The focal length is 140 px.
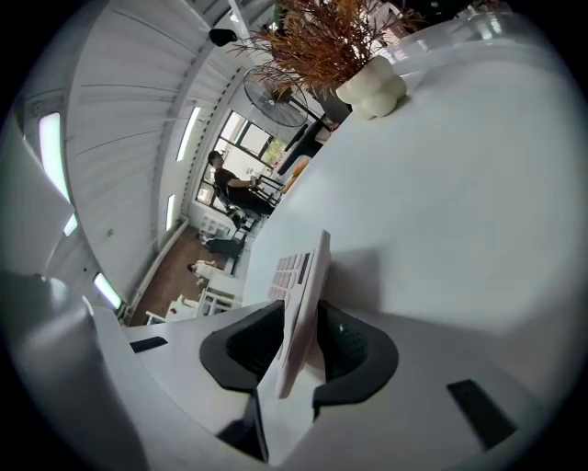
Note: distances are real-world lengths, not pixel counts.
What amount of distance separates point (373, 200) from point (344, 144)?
0.169m

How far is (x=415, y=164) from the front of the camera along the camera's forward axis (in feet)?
0.323

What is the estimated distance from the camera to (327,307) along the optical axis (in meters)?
0.102

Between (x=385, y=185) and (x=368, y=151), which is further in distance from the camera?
(x=368, y=151)

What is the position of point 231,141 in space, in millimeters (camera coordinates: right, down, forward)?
(-2034, -2885, 3597)

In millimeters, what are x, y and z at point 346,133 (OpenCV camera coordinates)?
(102, -209, 244)

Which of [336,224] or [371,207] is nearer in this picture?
[371,207]

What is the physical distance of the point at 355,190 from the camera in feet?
0.524

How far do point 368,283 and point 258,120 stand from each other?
4.367 meters

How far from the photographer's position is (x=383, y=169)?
132 millimetres

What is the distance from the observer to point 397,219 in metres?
0.100

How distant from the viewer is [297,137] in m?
0.857

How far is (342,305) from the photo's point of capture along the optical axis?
11.1cm

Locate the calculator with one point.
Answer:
(300, 295)

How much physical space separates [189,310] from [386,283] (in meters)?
2.531

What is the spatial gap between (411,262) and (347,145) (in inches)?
9.12

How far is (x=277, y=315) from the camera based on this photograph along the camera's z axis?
9.2cm

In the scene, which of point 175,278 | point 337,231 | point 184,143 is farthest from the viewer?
point 175,278
